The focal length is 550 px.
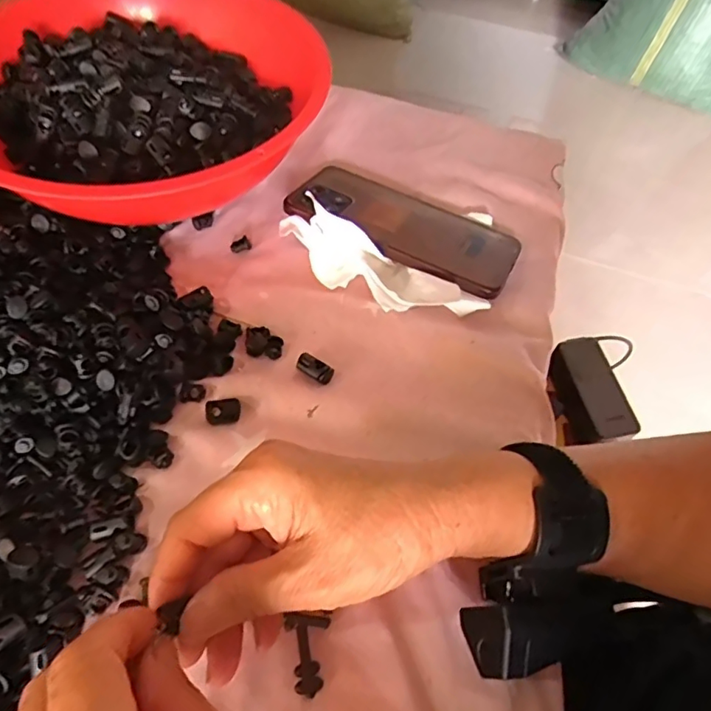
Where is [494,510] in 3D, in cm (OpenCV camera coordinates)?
(5.9, 6.6, 23.3)

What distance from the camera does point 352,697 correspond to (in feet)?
0.822

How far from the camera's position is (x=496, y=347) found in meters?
0.350

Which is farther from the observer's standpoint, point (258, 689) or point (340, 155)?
point (340, 155)

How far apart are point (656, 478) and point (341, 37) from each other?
169.4 centimetres

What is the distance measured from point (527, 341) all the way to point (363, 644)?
0.209 metres

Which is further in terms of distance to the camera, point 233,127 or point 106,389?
point 233,127

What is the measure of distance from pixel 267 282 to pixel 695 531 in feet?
0.916

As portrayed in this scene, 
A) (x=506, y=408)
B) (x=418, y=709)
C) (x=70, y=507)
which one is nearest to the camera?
(x=418, y=709)

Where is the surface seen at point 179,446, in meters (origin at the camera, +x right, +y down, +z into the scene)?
(-0.099, 0.051, 0.307)

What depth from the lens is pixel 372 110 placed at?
0.481 metres

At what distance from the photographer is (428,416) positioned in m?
0.328

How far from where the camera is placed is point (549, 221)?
426 millimetres

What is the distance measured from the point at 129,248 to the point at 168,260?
0.026 meters

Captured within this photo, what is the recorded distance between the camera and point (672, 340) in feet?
3.348

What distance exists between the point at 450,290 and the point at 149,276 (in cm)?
19.7

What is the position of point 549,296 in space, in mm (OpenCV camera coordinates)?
(137, -42, 388)

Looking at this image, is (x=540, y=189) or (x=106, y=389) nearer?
(x=106, y=389)

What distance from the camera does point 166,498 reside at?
0.963 feet

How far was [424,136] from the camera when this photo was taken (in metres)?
0.470

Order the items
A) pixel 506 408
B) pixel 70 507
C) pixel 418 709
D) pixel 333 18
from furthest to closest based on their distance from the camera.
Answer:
pixel 333 18 > pixel 506 408 > pixel 70 507 > pixel 418 709

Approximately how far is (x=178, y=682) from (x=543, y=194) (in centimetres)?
40.7

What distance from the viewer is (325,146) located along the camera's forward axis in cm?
44.1
